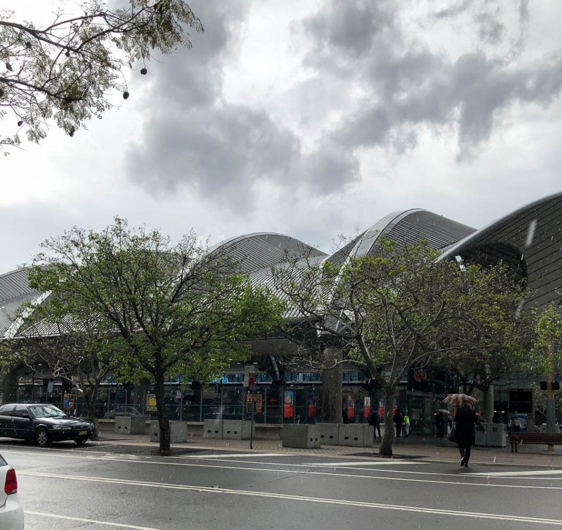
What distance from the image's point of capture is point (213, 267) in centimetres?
2355

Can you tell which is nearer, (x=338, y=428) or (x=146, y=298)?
(x=146, y=298)

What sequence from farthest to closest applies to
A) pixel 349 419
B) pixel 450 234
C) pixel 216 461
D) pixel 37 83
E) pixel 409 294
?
pixel 450 234
pixel 349 419
pixel 409 294
pixel 216 461
pixel 37 83

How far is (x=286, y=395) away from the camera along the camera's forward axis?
109 feet

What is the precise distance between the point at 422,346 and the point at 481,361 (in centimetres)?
365

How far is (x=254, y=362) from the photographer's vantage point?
38.1 meters

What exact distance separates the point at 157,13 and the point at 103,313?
15755 millimetres

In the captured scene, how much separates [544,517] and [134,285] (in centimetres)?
1544

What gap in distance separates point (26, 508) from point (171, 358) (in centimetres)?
1182

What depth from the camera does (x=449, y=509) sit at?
31.3 ft

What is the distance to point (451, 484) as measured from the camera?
12703 millimetres

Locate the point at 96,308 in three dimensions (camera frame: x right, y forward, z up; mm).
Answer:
(-6050, 21672, -1420)

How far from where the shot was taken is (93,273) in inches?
882

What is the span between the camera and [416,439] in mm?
31500

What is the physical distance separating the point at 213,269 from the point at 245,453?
20.9ft

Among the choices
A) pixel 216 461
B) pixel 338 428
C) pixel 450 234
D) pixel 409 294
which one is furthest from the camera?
pixel 450 234

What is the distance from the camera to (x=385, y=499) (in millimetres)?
10602

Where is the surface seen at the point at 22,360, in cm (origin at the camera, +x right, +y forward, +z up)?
(-1370, 3509, -507)

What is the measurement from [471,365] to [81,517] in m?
23.8

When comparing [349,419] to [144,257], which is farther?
[349,419]

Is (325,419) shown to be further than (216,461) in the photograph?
Yes

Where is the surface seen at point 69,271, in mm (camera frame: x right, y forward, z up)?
(-7376, 23062, -210)

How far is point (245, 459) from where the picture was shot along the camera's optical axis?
61.7 ft
